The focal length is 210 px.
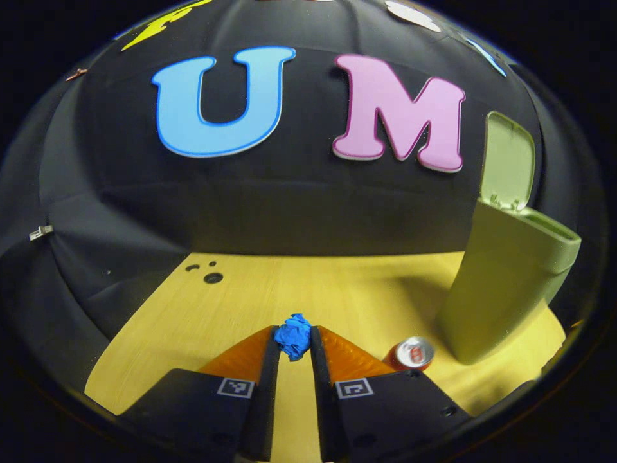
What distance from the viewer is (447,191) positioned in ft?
1.559

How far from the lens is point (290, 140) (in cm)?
39.6

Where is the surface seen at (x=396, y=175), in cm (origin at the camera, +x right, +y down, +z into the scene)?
(21.0, -15.2, 44.3)

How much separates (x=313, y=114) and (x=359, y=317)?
0.485 metres

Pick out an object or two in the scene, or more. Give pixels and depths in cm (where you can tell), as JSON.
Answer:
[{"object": "bin", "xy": [500, 283]}, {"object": "crumpled paper", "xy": [292, 335], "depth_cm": 11.9}, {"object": "can", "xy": [412, 354], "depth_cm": 18.2}, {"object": "lid", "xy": [506, 161]}]

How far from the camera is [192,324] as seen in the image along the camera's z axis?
322mm

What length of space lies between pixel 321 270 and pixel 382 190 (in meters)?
0.285

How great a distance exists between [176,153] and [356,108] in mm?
422

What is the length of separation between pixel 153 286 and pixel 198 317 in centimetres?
33.1

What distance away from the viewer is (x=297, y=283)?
0.488 meters

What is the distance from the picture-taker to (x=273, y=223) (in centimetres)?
50.6

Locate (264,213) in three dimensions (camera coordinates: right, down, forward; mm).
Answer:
(-106, -51, 487)

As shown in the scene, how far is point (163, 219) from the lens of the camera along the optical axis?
1.534 ft

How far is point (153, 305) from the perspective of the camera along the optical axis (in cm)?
34.8

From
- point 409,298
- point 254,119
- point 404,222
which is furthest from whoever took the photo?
point 404,222

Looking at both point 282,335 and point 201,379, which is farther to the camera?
point 282,335

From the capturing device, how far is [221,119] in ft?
1.158

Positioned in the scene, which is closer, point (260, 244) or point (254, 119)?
point (254, 119)
